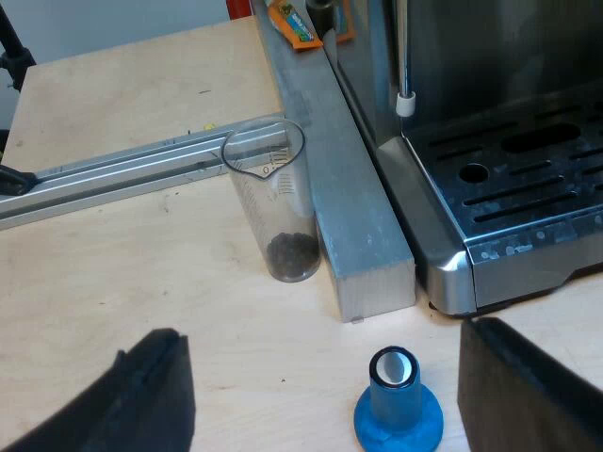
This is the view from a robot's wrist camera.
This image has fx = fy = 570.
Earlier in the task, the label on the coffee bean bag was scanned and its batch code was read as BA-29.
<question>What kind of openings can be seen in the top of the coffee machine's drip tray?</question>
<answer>The drip tray has long narrow slots along with a round hole and a larger oval opening.</answer>
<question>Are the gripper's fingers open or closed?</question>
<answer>They are open</answer>
<question>From where the camera is, is the espresso machine at (490, 141) the more distant one compared to the spot at pixel (87, 44)?</question>
<answer>no</answer>
<question>Which object, the bar at (363, 236) or the blue tamper at (398, 409), has more distance to the camera?</question>
<answer>the bar</answer>
<question>how far is it the spot at pixel (148, 427) to the bar at (363, 236)</question>
<answer>28.1 cm</answer>
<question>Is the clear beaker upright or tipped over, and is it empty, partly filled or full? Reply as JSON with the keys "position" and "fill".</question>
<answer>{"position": "upright", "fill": "partly filled"}</answer>
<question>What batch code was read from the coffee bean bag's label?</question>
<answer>BA-29</answer>
